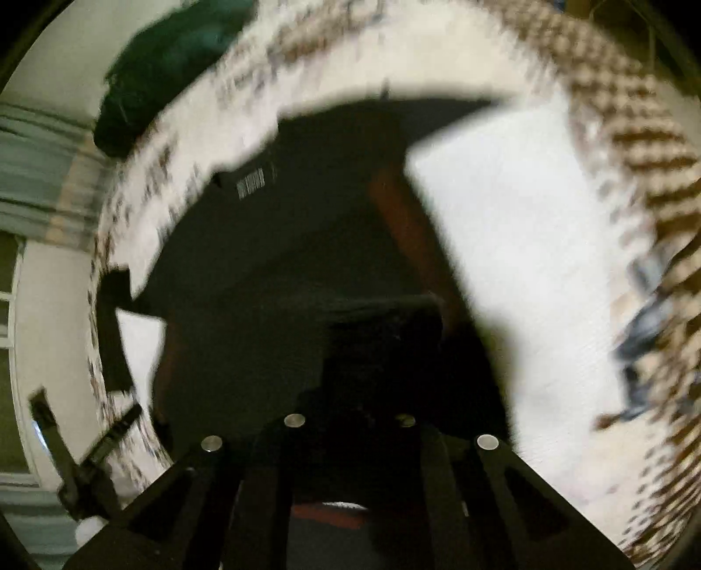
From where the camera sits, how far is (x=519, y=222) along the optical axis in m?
0.12

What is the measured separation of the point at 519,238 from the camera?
117 mm

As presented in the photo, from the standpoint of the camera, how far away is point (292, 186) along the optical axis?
0.789 ft

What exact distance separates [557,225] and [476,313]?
65mm

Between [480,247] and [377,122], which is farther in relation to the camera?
[377,122]

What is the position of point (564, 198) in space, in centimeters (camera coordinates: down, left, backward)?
(-5.2, -11.2, -10.3)

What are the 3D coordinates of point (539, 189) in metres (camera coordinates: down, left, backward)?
(-0.057, -0.099, -0.110)

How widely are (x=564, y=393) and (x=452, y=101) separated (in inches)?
8.24

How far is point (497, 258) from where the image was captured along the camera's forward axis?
0.12m

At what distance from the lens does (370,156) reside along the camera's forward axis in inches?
7.71

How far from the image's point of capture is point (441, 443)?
0.07 m

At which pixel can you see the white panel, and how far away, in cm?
(525, 262), 11.5 cm

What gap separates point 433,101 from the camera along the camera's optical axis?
0.17m

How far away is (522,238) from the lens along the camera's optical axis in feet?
0.38

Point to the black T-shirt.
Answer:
(285, 245)

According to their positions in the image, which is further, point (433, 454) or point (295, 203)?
point (295, 203)

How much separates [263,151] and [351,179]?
0.504 ft

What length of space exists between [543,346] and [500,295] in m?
0.04

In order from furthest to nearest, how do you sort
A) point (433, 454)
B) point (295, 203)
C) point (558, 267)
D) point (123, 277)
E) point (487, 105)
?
point (123, 277), point (295, 203), point (487, 105), point (558, 267), point (433, 454)
